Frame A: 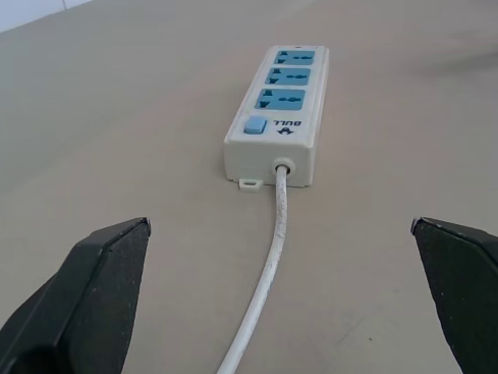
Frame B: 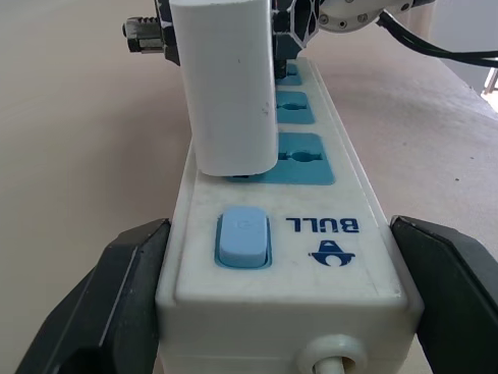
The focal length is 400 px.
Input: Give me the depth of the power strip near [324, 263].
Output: 8.8 cm.
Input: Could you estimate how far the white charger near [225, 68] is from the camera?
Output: 9.7 cm.
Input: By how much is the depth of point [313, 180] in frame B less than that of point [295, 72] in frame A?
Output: 19.5 cm.
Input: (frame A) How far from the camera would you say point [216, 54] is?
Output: 45.4 cm.
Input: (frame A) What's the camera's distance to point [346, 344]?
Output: 17.0 cm.
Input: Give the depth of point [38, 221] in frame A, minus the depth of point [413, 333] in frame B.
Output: 16.5 cm.
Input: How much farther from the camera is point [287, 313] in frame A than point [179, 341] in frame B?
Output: 9.7 cm.
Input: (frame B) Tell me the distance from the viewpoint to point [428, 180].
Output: 18.6 cm.
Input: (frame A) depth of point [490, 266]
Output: 7.1 cm.
